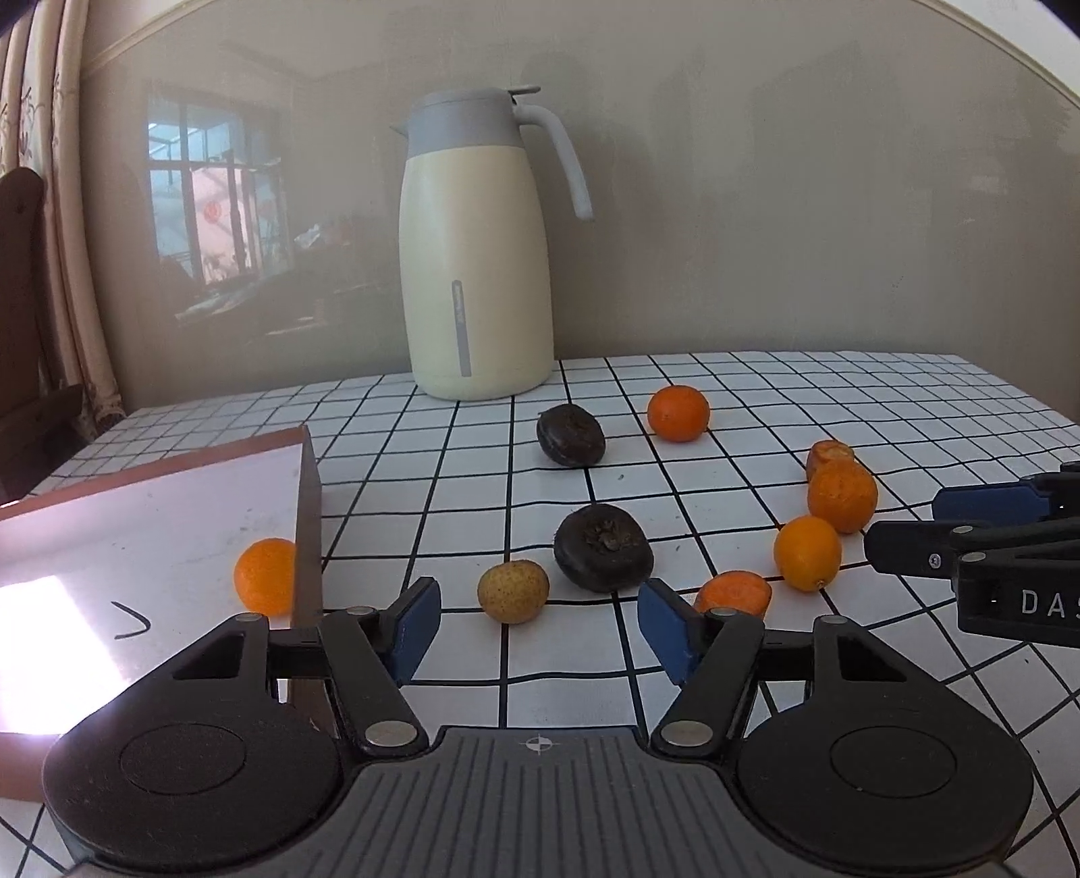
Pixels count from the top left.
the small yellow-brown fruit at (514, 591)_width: 2.8 cm.
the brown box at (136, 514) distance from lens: 25.1 cm.
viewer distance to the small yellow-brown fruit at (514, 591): 18.8 cm.
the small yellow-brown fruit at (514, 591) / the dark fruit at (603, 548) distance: 4.2 cm.
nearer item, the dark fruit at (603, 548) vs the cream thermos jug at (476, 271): The dark fruit.
